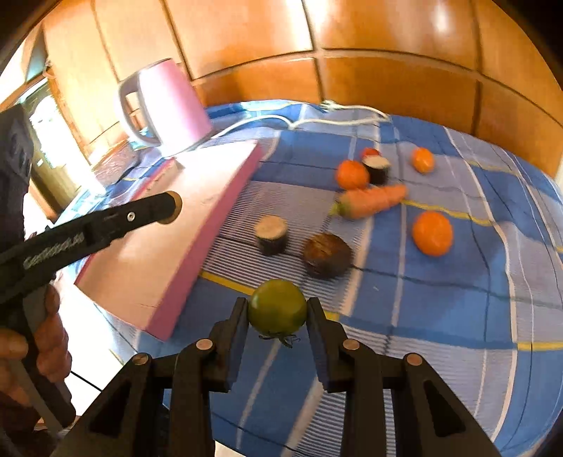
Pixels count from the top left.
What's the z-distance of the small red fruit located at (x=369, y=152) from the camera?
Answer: 25.1 centimeters
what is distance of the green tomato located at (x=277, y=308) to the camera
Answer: 10.3 centimeters
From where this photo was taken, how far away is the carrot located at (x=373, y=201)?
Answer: 19.3 centimeters
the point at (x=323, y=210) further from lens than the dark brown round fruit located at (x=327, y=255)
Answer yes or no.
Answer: yes
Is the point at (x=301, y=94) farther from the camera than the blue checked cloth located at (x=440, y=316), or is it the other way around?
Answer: the point at (x=301, y=94)
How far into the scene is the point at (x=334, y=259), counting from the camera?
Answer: 15.9 centimeters
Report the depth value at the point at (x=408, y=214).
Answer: 19.8 centimeters
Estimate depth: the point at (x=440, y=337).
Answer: 11.2 centimeters
